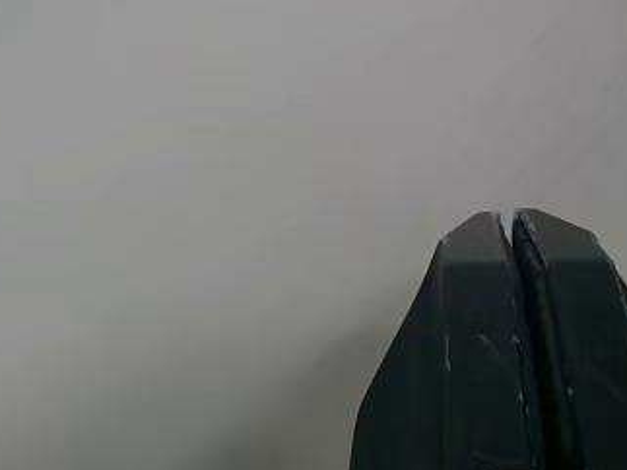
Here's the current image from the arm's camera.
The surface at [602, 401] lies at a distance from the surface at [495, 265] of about 18 mm.
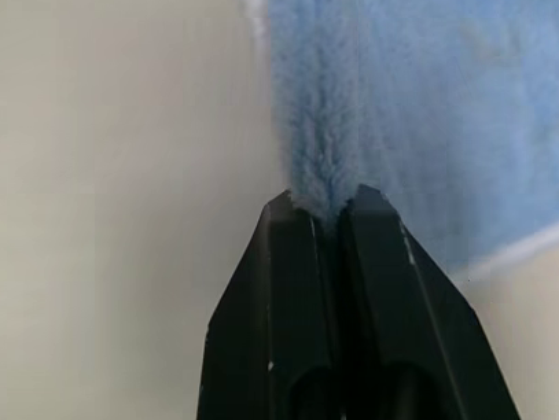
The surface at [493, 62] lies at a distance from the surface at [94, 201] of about 107 mm.
